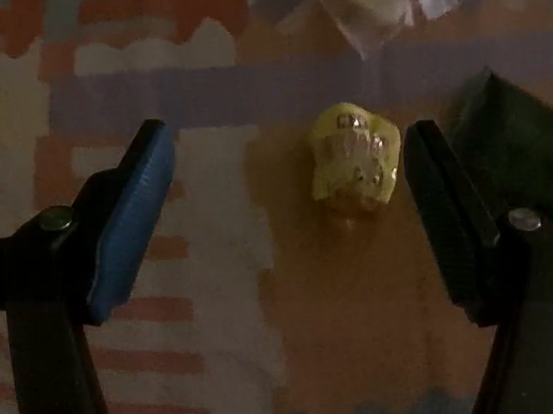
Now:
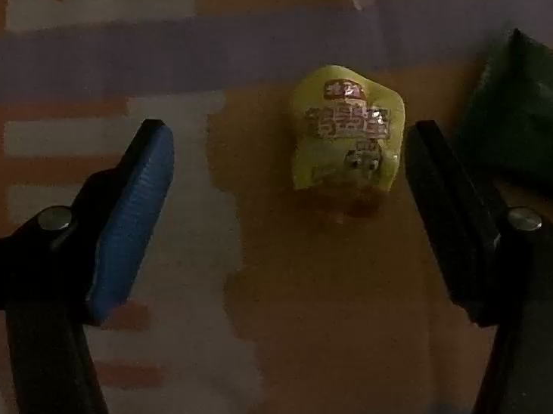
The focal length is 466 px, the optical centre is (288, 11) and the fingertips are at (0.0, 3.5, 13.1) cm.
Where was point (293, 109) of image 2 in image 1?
[312, 138]
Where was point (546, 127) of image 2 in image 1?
[519, 152]
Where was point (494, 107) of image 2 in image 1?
[473, 137]
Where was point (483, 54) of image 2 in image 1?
[463, 95]
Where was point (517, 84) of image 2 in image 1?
[493, 118]
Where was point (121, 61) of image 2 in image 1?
[173, 100]
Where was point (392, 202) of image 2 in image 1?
[391, 211]
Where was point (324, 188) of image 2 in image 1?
[336, 199]
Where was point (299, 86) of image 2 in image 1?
[317, 120]
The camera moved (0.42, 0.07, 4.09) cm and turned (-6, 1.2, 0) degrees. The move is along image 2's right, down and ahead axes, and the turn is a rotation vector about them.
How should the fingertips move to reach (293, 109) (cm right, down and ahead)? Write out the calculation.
Match in image 1: (312, 138)
Lens distortion: too large to triangulate
Estimated depth ≈ 13.4 cm
Right of the camera = (x - centre x) × depth / focal length = (293 - 288) × 13.4 / 466 = 0.1 cm
Down from the camera = (y - centre y) × depth / focal length = (109 - 11) × 13.4 / 466 = 2.8 cm
Offset = (right, down, depth) - fingertips = (0.1, 2.8, 13.4) - (0.0, 3.5, 13.1) = (0.1, -0.7, 0.3) cm
Between the fingers? yes
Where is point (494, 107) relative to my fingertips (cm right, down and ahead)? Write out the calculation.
Match in image 1: (473, 137)
Lens distortion: large, but it has little effect on this depth
With the camera's turn undone = (473, 137) rotated by (6, -1.2, 0) degrees = (458, 85)
Shift in x = 458 - 494 = -36 px
Pixels from centre = 458 - 288 = 170 px
Depth = (focal length × move right - pixels from centre × move ahead) / shift = (466 × 0.42 - 170 × 4.09) / (-36) = (195.72 - 695.3) / (-36) = -499.58 / (-36) = 13.9 cm
Right of the camera ≈ 6.7 cm
Down from the camera ≈ 3.1 cm
Offset = (right, down, depth) - fingertips = (6.7, 3.1, 13.9) - (0.0, 3.5, 13.1) = (6.7, -0.4, 0.8) cm
Between the fingers? no
